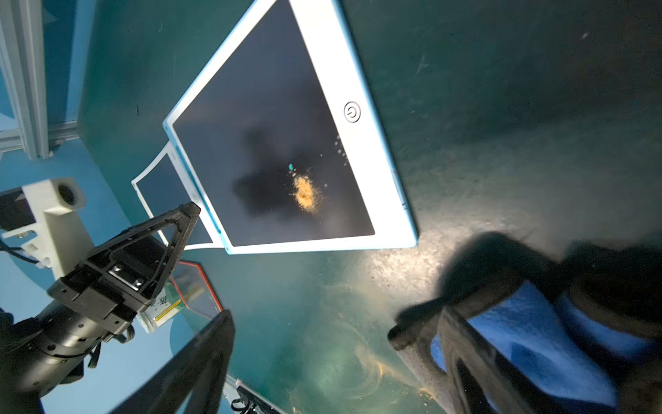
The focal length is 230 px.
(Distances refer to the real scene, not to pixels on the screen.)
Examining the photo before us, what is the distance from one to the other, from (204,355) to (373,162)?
0.130m

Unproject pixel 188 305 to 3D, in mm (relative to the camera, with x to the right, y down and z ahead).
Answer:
(-367, 262, 598)

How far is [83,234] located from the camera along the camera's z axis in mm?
213

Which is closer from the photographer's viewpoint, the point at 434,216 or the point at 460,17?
the point at 460,17

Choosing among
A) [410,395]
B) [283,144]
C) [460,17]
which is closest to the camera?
[460,17]

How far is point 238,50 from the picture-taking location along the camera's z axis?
191 millimetres

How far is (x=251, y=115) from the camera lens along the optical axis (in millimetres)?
210

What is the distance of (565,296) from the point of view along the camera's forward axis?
0.120 metres

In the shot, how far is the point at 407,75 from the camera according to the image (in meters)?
0.130

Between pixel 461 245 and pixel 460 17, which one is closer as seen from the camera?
pixel 460 17

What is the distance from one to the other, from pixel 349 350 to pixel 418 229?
17.7 centimetres

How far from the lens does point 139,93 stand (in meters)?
0.319

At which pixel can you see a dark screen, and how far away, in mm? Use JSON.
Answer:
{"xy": [272, 143], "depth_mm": 209}

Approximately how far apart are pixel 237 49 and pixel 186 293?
1.857ft

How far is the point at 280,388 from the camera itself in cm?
44.1

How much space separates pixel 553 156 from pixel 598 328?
78 mm

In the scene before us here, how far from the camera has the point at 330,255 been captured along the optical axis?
22.2cm

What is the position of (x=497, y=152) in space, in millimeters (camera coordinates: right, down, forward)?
(87, -21, 121)
